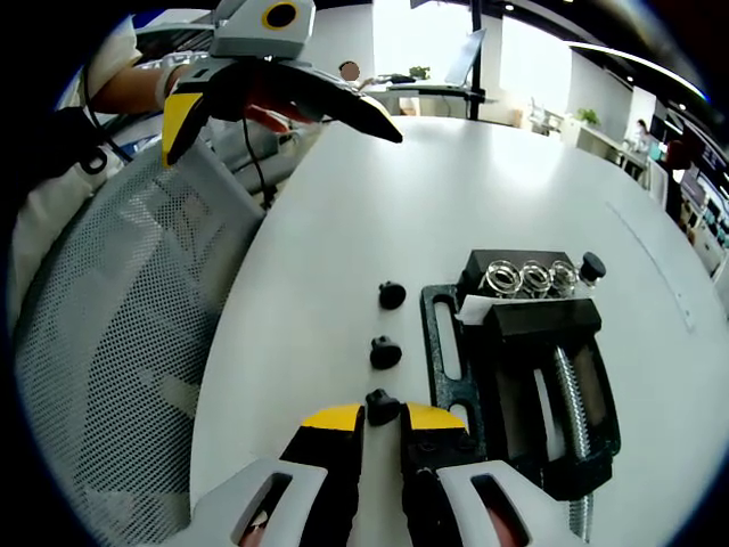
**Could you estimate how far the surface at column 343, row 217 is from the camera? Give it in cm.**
About 23.2 cm.

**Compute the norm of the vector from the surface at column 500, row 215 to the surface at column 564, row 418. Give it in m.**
About 0.203 m.

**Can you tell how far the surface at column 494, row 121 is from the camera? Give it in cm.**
About 319.3 cm.

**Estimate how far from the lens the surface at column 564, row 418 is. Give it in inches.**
About 3.2 in.

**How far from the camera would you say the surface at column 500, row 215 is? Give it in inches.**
About 8.7 in.

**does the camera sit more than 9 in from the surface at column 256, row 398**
No.

